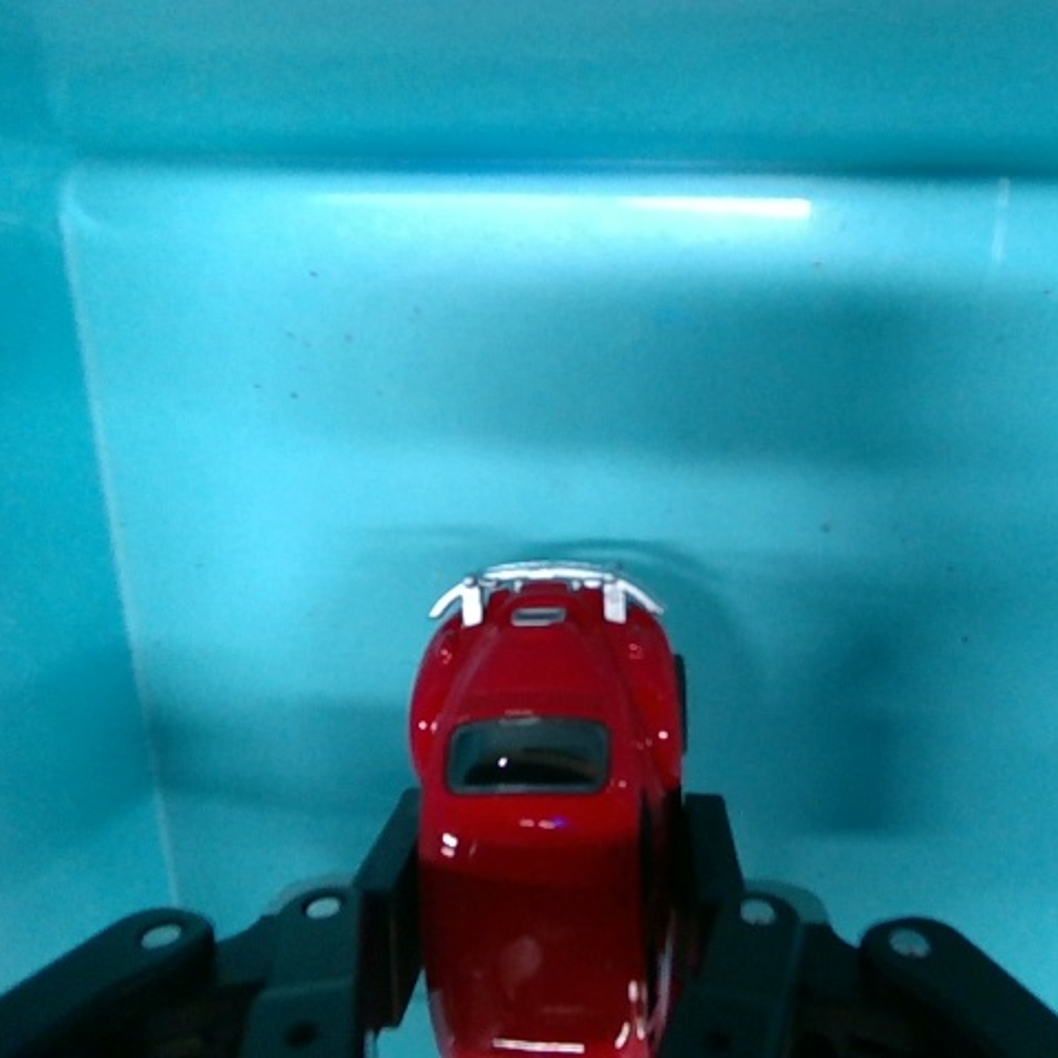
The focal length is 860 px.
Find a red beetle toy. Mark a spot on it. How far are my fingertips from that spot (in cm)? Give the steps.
Where the fingertips would meet: at (568, 843), depth ≈ 16.4 cm
Red beetle toy: at (547, 726), depth ≈ 12.6 cm
Ahead = object depth − fingertip depth = 12.6 − 16.4 = -3.8 cm
Right of the fingertips ≈ -0.1 cm
Down from the fingertips ≈ -3.1 cm
Distance = √(ahead² + right² + down²) = √((-3.8)² + (-0.1)² + (-3.1)²) = 4.9 cm
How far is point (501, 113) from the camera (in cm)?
14.3
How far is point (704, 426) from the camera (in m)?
0.162
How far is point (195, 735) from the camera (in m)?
0.187
